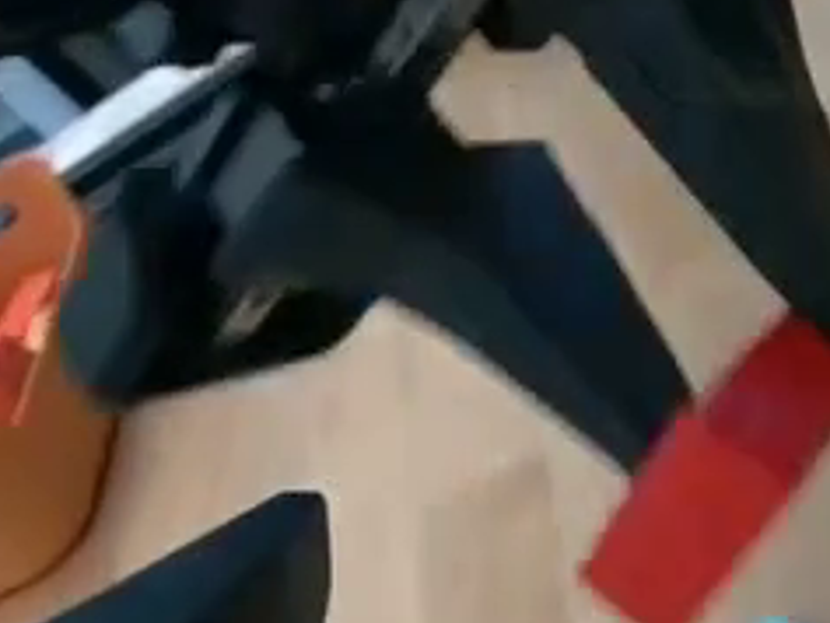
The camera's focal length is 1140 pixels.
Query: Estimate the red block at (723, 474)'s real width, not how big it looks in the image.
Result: 0.7 inches
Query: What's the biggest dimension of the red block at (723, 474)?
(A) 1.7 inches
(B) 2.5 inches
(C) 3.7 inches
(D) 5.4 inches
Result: (A) 1.7 inches
